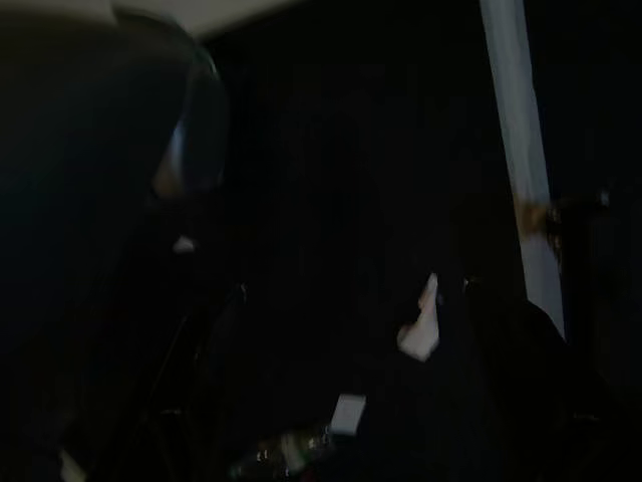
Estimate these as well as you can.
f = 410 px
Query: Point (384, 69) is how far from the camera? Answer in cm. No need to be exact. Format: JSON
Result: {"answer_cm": 55}
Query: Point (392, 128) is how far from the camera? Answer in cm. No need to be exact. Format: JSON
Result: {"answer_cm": 56}
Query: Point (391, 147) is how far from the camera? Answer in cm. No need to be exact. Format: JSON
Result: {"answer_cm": 56}
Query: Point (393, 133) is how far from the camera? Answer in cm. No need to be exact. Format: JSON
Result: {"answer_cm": 56}
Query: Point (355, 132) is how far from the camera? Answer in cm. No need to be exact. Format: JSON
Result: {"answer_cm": 56}
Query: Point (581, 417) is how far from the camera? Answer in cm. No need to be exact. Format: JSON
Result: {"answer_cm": 7}
